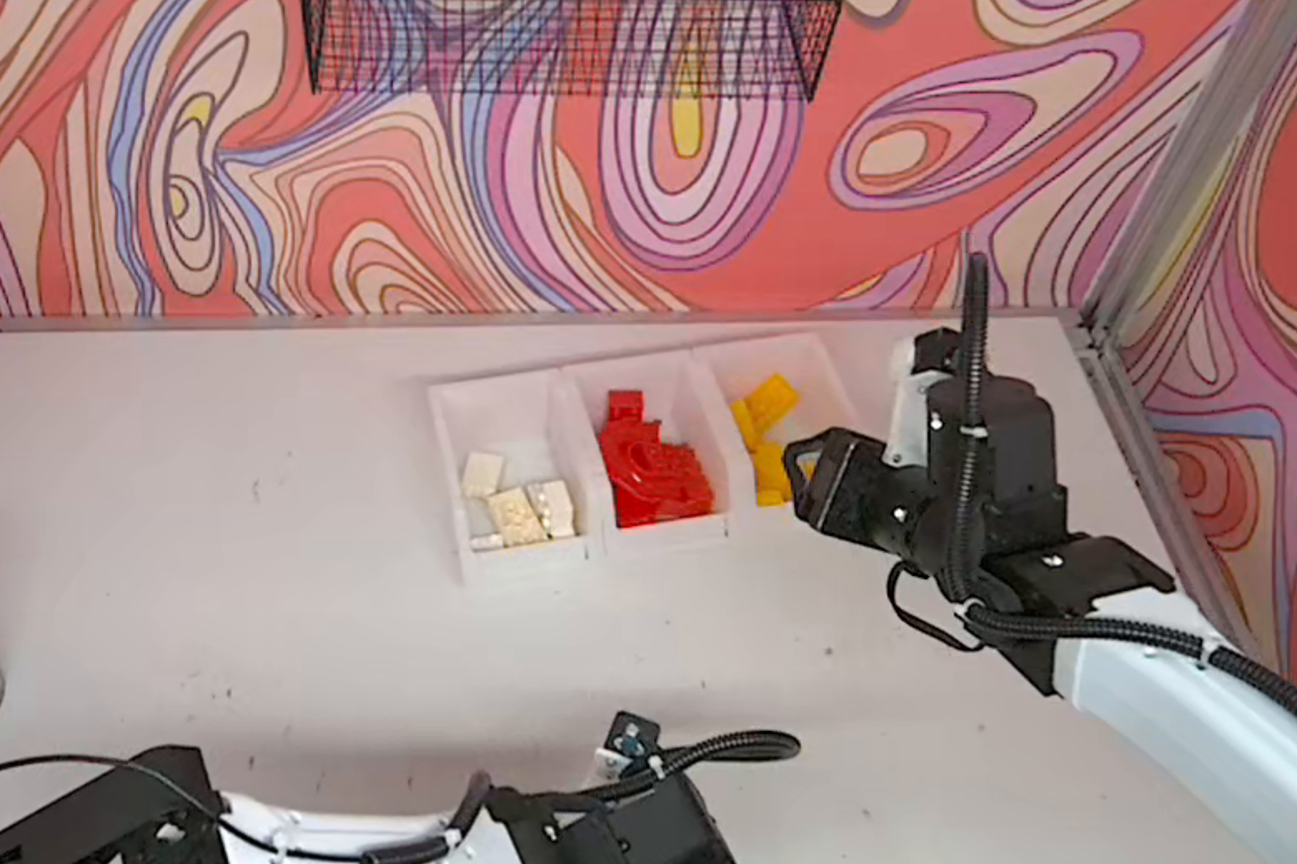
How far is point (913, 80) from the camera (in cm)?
108.8
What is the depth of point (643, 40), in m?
1.06
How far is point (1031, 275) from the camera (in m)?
1.27
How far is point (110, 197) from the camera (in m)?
1.18
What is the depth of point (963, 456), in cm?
65.5
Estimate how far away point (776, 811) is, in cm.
93.1
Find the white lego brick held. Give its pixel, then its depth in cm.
(518, 521), 106.4 cm
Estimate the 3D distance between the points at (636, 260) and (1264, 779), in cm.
83.0
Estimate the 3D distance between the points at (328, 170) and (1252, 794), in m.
0.89
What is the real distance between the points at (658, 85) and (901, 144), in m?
0.24
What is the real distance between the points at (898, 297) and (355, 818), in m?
0.96
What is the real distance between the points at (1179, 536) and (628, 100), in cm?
65.1
